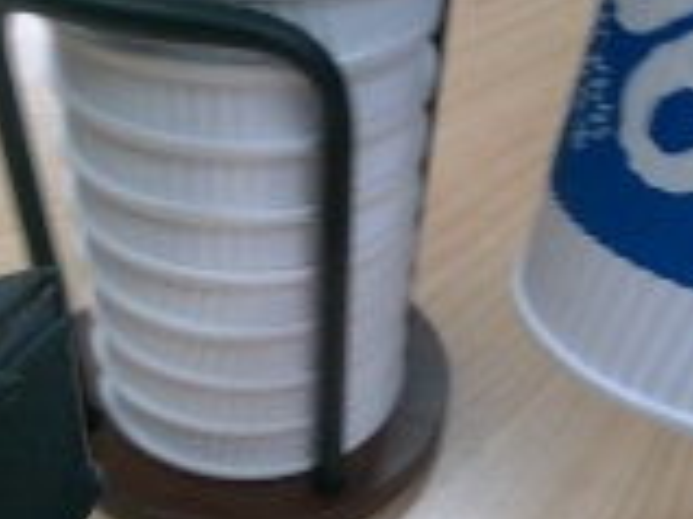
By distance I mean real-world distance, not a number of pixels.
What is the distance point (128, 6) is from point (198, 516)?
119 millimetres

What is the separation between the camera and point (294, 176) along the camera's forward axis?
179 millimetres

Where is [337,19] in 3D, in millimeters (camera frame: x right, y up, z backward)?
(-1, 40, -165)

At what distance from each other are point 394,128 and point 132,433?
0.103 meters

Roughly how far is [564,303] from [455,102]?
0.269m

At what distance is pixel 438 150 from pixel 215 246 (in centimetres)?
20.2

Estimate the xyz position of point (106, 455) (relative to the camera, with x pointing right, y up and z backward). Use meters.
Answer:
(-0.058, -0.048, -0.233)

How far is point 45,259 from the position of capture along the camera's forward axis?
207 mm

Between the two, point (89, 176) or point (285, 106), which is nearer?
point (285, 106)

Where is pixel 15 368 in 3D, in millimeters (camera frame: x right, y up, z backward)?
(-29, -10, -85)

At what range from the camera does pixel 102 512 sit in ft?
0.766

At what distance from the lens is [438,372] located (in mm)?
260

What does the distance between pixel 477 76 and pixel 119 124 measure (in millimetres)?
279

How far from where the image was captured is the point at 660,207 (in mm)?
134

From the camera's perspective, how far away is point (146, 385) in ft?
0.722

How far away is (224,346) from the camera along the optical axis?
0.204 meters

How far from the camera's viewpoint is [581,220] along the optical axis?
0.147 metres

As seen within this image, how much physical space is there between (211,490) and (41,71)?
0.811 feet

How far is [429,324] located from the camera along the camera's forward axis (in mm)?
275
